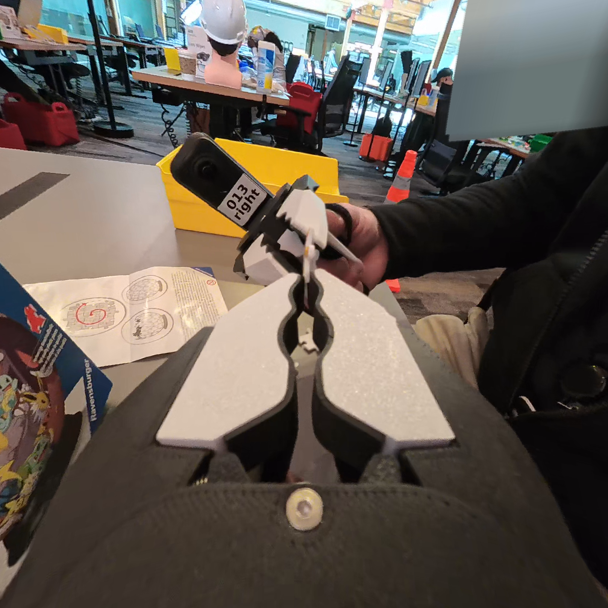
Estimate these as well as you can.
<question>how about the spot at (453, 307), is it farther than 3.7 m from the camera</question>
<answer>nope</answer>
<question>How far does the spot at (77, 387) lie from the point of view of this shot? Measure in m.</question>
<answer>From the viewpoint of this photo, the spot at (77, 387) is 0.22 m away.</answer>
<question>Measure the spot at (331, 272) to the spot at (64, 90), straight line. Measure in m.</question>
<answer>Measured point to point, the spot at (331, 272) and the spot at (64, 90) are 4.46 m apart.</answer>
